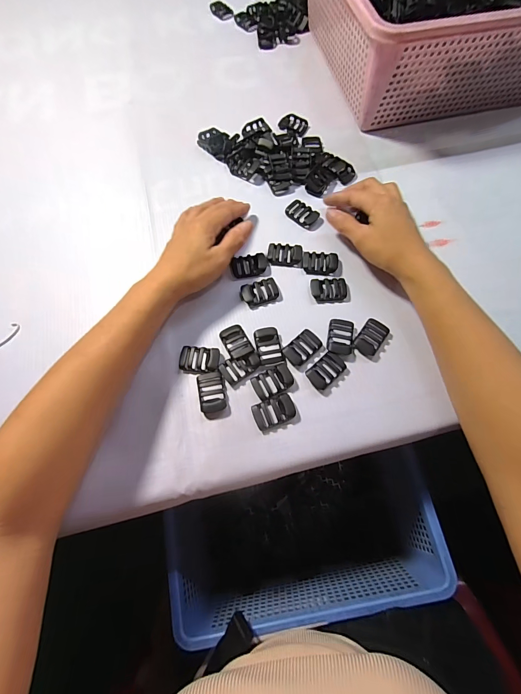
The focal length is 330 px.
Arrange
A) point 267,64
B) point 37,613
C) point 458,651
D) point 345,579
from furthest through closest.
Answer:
1. point 267,64
2. point 345,579
3. point 458,651
4. point 37,613

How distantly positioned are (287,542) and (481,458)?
283 millimetres

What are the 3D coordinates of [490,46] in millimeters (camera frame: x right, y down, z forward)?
(260, -341, 371)

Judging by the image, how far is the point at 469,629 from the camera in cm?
33.8

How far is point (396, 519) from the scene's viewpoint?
1.404 ft

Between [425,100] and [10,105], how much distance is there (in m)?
0.56

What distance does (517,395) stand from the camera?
0.24m

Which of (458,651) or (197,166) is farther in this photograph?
(197,166)

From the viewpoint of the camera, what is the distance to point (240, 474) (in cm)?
29.1

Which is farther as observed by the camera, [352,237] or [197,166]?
[197,166]

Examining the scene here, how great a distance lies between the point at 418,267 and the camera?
0.986ft

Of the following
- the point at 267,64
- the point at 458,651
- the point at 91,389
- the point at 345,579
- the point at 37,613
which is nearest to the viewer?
the point at 37,613

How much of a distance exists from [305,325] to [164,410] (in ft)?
0.53

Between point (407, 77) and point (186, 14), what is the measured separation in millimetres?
415

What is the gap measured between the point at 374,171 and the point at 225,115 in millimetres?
221

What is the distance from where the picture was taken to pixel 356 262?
36.7 centimetres

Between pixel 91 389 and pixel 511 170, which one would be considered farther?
pixel 511 170

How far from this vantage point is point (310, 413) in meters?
0.31

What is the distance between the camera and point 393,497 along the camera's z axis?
0.44 m

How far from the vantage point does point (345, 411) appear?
12.29 inches

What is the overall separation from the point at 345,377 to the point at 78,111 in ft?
1.64

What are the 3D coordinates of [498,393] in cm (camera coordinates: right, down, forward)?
(18.4, 3.6, 25.4)

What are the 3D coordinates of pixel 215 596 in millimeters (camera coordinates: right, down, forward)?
(-55, 302, 396)
